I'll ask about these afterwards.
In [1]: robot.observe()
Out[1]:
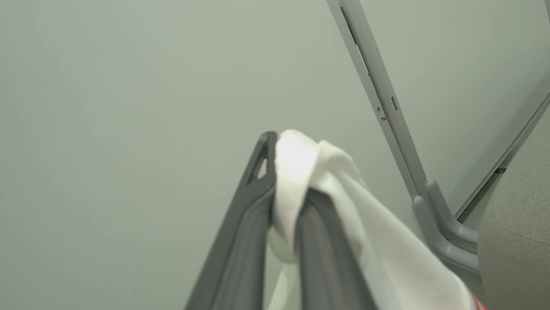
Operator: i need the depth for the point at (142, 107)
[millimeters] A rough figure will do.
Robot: About 465 mm.
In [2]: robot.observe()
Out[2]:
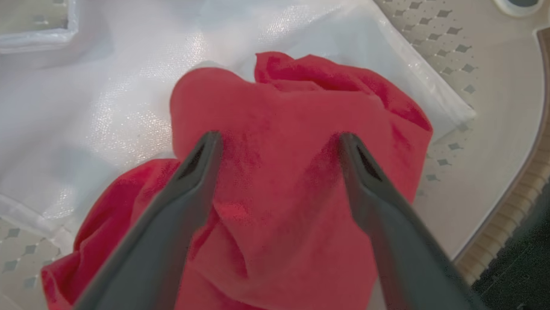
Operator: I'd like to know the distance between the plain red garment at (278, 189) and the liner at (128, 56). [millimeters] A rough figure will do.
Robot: Looks like 142 mm.
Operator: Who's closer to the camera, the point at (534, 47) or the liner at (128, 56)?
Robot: That's the point at (534, 47).
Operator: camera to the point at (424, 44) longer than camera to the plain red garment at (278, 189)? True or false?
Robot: true
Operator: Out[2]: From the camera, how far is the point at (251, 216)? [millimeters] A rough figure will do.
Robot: It's roughly 121 mm from the lens.
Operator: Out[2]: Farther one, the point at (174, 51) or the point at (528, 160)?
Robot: The more distant is the point at (174, 51).
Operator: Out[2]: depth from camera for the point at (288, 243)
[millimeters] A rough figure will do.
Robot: 120 mm from the camera.
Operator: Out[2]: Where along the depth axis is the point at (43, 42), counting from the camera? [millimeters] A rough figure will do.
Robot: That's 152 mm.
